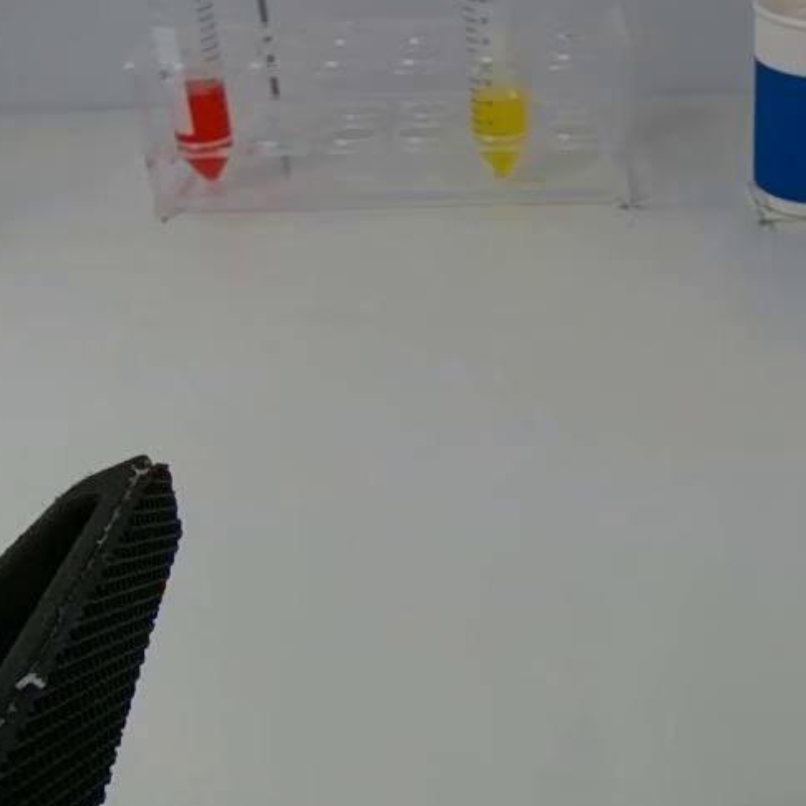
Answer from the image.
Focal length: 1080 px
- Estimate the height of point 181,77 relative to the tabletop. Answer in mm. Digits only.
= 63
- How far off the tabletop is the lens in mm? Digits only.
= 210
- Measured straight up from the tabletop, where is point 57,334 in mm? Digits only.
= 0
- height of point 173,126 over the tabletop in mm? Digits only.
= 40
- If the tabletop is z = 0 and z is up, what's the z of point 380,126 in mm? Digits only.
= 17
